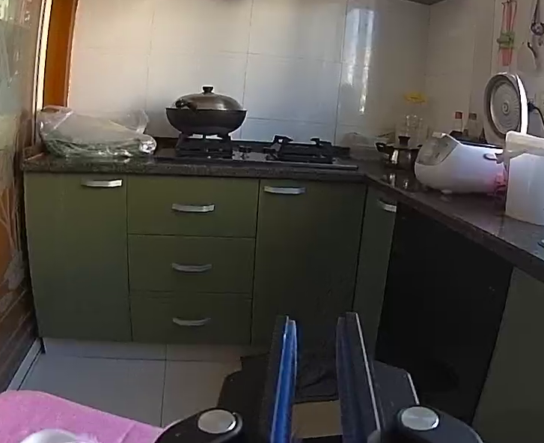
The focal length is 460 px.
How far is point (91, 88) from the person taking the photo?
1.953 m

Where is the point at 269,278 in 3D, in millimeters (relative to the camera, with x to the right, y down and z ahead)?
(-9, 214, 1733)

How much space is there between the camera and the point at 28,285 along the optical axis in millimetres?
1625

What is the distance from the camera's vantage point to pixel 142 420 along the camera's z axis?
141.0 centimetres

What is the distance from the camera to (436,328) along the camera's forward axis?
1.148 metres

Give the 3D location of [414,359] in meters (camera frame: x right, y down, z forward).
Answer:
(0.415, 0.406, 1.268)

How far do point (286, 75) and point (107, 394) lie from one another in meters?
1.565

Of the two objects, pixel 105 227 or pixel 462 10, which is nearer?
pixel 105 227

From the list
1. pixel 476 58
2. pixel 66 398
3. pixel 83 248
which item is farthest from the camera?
pixel 476 58

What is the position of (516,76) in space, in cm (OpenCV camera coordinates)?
(75.6, -45.8, 124.5)

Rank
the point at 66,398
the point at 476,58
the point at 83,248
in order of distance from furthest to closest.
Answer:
the point at 476,58 > the point at 83,248 > the point at 66,398

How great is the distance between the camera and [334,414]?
1.511 metres

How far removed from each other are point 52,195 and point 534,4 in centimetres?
192.3

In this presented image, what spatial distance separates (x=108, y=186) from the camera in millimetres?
1552

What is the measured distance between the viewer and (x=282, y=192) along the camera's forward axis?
164.4 cm

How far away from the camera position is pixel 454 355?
1.049 metres

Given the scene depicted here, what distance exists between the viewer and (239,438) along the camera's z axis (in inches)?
3.03

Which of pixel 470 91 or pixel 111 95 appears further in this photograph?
pixel 111 95

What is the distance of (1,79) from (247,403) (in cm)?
158.6

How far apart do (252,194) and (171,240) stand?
335mm

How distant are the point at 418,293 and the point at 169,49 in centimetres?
150.7

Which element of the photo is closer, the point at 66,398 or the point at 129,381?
the point at 66,398

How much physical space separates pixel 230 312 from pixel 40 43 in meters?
1.309
